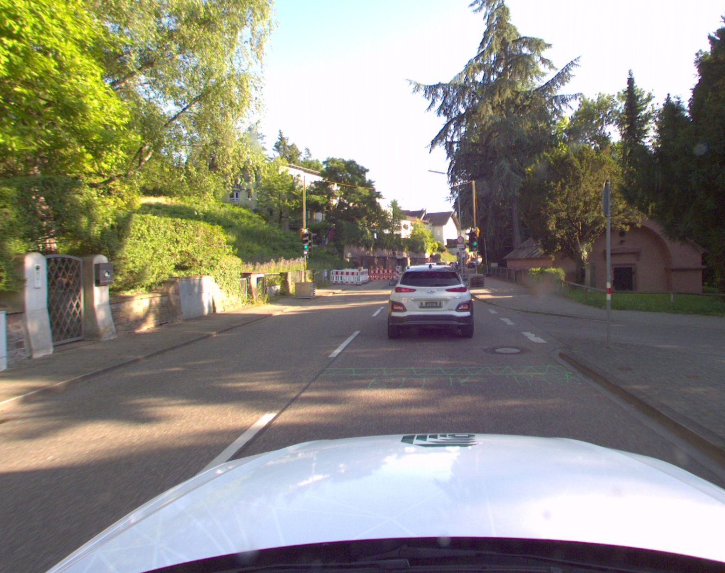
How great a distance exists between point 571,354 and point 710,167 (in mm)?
8680

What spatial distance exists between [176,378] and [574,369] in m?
5.99

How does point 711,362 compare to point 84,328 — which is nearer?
point 711,362

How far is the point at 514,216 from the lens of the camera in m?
38.5

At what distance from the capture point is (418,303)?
8.78 metres

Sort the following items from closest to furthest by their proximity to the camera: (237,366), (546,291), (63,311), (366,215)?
(237,366)
(63,311)
(546,291)
(366,215)

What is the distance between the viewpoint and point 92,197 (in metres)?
10.6

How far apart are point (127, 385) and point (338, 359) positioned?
3.03 metres

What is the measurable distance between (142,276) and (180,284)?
4.19 ft

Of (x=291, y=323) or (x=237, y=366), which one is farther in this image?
(x=291, y=323)

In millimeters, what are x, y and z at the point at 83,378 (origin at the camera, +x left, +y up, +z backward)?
(4171, -1370, -7815)

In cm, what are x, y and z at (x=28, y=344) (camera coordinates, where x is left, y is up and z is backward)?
(578, -98, -915)

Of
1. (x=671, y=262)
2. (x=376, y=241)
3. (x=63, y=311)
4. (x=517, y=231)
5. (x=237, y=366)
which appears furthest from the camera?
(x=376, y=241)

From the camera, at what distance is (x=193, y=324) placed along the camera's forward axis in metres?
13.6

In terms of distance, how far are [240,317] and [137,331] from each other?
11.9 ft

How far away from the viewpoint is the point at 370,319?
1310 centimetres

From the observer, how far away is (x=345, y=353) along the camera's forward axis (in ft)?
27.1

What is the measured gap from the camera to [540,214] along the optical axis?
19431mm

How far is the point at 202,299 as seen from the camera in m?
15.7

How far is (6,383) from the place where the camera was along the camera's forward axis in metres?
7.53

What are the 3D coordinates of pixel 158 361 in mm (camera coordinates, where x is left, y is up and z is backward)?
(3594, -1329, -9033)

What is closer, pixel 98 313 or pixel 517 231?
pixel 98 313

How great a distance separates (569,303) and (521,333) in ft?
23.0
